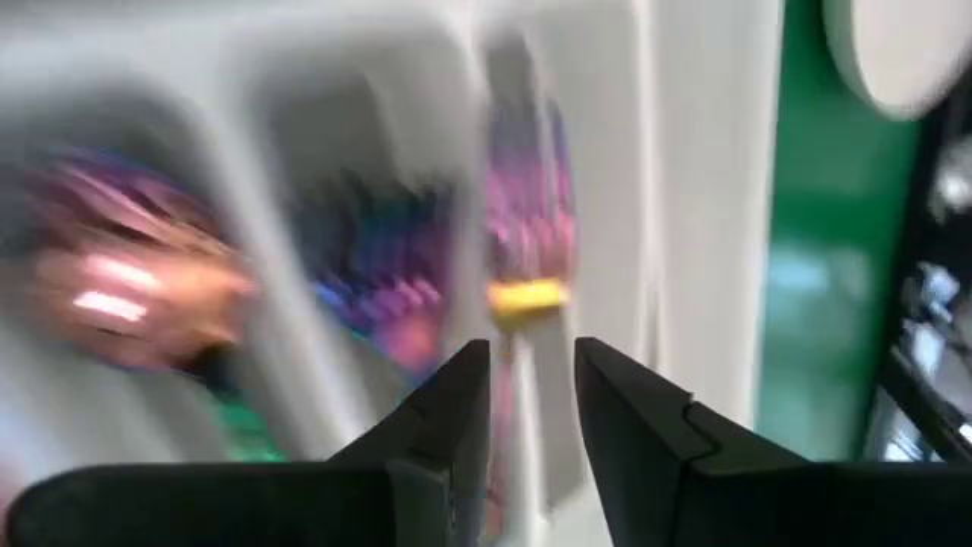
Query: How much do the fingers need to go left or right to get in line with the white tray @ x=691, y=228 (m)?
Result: right by 0.083 m
